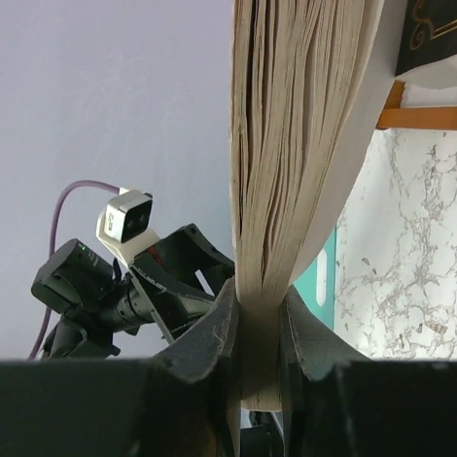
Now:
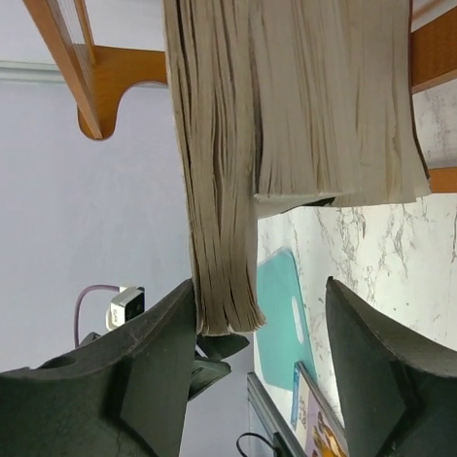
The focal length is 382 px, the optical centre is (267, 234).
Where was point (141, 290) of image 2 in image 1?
[148, 196]
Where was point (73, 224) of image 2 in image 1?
[70, 108]
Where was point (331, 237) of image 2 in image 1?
[405, 187]
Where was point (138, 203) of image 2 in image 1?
[153, 102]
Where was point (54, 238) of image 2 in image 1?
[44, 120]
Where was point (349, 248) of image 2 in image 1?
[435, 204]
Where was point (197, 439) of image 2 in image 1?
hidden
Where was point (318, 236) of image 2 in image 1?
[384, 183]
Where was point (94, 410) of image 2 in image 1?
on the gripper
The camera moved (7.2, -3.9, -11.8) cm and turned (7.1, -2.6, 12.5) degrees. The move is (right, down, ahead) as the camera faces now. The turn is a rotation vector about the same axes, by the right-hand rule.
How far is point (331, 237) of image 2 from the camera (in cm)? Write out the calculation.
Match in image 1: (405, 187)
Lens distortion: small
With the camera's turn undone = (405, 187) rotated by (-7.1, 2.6, -12.5) degrees = (415, 203)
Disparity in x = 415 − 331 = 84 px
Pixels from centre = 415 − 267 = 148 px
Depth = (focal length × move right − pixels from centre × move ahead) / disparity = (382 × 7.2 − 148 × (-11.8)) / 84 = (2750.4 − (-1746.4)) / 84 = 4496.8 / 84 = 53.5 cm
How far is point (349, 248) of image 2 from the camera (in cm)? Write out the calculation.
Match in image 1: (435, 204)
Lens distortion: small
With the camera's turn undone = (435, 204) rotated by (-7.1, 2.6, -12.5) degrees = (449, 213)
Disparity in x = 449 − 349 = 100 px
Pixels from centre = 449 − 267 = 182 px
Depth = (focal length × move right − pixels from centre × move ahead) / disparity = (382 × 7.2 − 182 × (-11.8)) / 100 = (2750.4 − (-2147.6)) / 100 = 4898 / 100 = 49.0 cm
